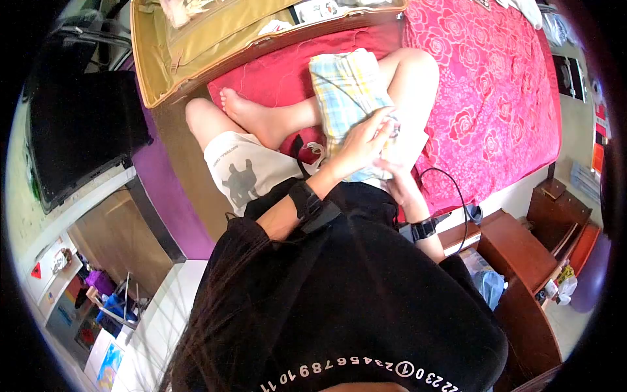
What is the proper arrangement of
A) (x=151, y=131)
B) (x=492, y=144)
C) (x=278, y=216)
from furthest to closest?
(x=151, y=131) > (x=492, y=144) > (x=278, y=216)

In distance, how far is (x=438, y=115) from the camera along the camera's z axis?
0.42m

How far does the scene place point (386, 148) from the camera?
35.9 cm

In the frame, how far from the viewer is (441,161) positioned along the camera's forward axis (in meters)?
0.47

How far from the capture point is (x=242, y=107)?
448 mm

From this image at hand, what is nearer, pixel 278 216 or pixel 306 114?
pixel 278 216

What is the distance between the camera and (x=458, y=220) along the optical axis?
41.91 inches

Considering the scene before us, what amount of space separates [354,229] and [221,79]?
507mm

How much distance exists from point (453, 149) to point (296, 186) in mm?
438

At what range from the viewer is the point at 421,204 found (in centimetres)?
35.1

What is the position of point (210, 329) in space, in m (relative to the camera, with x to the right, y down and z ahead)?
(-0.131, 0.182, 0.189)

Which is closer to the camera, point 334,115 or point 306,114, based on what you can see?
point 334,115

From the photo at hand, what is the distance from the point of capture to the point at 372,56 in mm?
333

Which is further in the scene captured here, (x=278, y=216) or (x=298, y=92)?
(x=298, y=92)

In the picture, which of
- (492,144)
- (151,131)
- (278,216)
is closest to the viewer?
(278,216)

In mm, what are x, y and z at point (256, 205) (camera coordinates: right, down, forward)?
(-127, 38, 459)

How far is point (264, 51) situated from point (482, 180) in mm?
729

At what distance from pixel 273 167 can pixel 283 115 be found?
129 millimetres

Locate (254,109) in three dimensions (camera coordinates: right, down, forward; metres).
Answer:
(-0.139, -0.197, 0.451)

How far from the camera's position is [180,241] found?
3.916 ft

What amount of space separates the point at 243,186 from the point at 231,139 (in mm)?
117

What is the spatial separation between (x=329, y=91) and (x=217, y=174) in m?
0.33

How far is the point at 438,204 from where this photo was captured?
556 mm
